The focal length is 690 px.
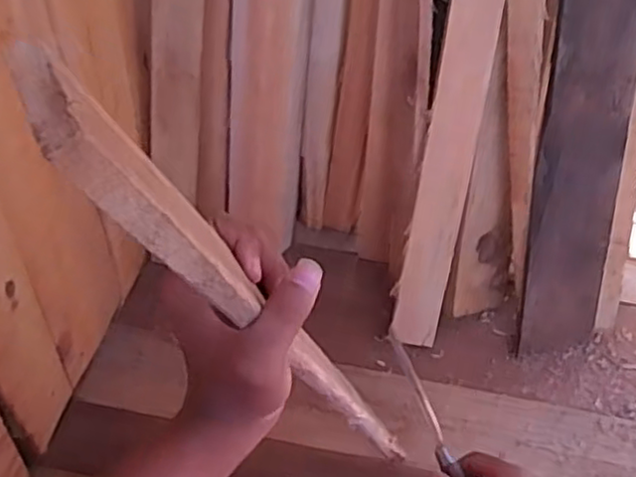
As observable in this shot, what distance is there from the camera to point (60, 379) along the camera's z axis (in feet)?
2.476

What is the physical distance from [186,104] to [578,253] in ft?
1.637

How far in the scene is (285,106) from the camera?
879 millimetres

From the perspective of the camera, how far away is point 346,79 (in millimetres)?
897

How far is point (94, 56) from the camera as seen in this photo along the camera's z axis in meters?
0.714

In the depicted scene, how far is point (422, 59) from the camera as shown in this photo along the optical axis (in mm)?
768

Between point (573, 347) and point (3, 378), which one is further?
point (573, 347)

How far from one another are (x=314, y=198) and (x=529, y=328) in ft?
1.130

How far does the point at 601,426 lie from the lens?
794 mm

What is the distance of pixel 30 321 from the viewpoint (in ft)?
2.193

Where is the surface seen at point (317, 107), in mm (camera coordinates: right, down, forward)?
(0, -173, 921)

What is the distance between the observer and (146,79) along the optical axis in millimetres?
834

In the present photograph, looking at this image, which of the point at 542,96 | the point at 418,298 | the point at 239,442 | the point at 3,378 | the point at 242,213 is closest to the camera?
the point at 239,442

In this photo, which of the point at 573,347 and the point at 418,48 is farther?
the point at 573,347

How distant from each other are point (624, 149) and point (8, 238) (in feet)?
2.094

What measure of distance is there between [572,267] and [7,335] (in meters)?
0.609

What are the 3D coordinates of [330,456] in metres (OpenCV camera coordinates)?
(0.014, 0.243, 0.768)

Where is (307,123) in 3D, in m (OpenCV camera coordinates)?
(-0.014, -0.153, 0.929)

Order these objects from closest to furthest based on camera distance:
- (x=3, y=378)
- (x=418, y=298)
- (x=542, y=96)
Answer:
1. (x=3, y=378)
2. (x=542, y=96)
3. (x=418, y=298)

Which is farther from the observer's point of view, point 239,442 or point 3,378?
point 3,378

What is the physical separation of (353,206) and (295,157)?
113 millimetres

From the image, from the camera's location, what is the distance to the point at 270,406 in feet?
1.207

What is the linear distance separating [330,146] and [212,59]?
19.7 centimetres
